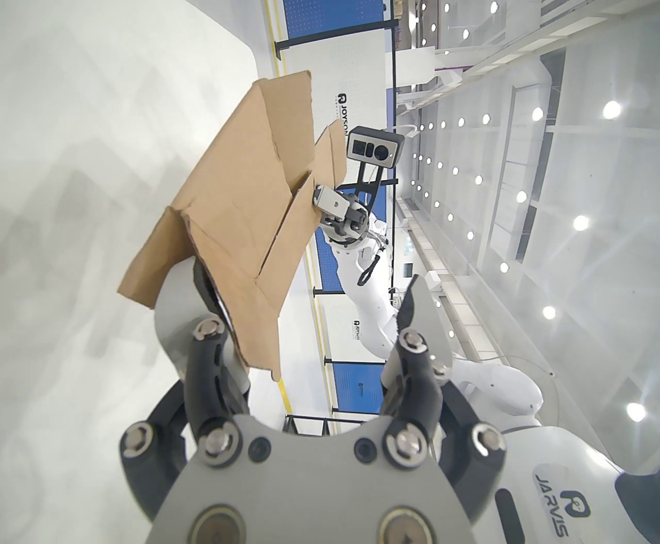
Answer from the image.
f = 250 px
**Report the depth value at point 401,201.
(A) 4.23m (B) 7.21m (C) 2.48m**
(B) 7.21m

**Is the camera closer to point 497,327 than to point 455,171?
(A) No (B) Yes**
(B) Yes

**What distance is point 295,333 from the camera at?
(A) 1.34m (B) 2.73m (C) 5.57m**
(B) 2.73m

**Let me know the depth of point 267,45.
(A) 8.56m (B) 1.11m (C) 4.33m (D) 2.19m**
(D) 2.19m

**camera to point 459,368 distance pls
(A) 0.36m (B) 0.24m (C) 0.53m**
(C) 0.53m

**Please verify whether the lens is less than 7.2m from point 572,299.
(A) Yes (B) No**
(A) Yes

